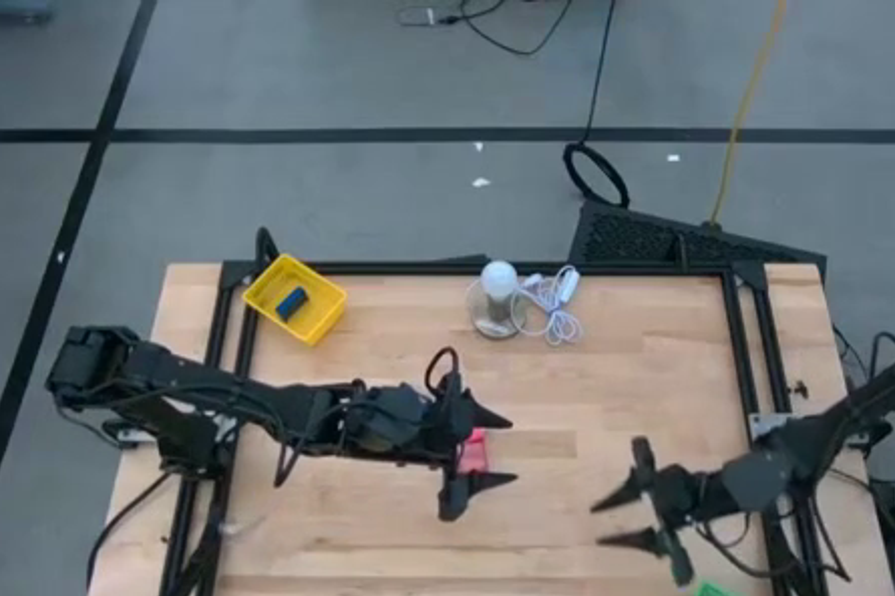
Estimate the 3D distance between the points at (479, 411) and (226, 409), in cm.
29.9
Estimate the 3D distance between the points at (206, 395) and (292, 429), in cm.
9.6
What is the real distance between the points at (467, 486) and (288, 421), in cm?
21.3
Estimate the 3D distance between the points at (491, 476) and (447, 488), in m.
0.064
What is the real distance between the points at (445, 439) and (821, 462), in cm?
43.8
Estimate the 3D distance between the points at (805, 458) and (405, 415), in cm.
47.0
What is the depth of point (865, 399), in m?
0.732
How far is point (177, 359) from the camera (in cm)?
67.2
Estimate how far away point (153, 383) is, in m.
0.654
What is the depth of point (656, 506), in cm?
78.2
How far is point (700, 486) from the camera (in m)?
0.760
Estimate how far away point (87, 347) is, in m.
0.678
